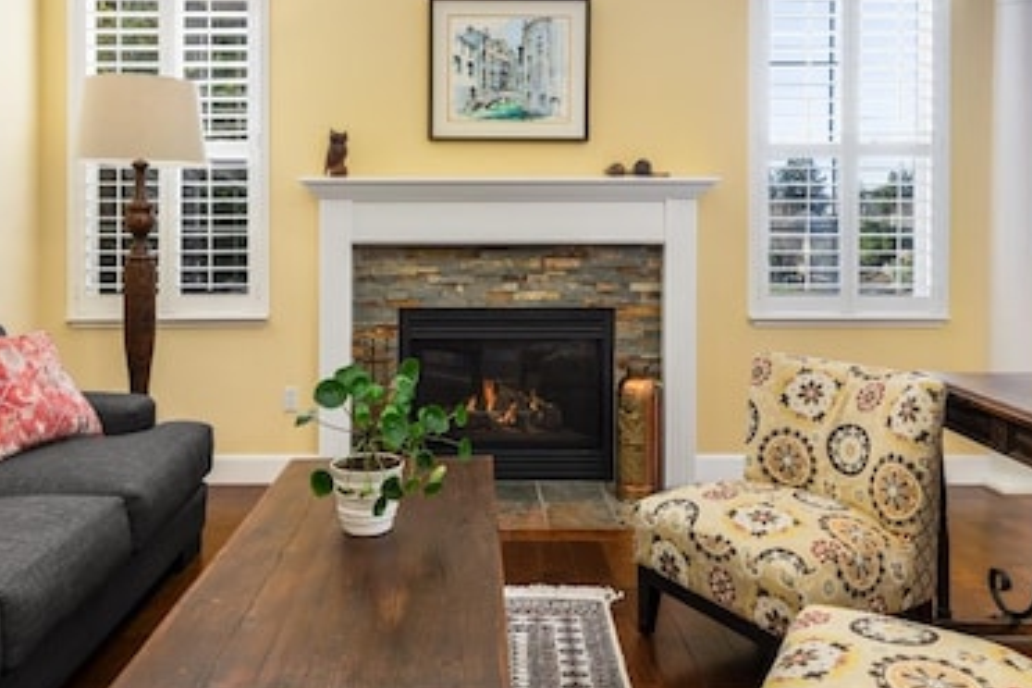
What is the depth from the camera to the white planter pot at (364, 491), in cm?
211.7
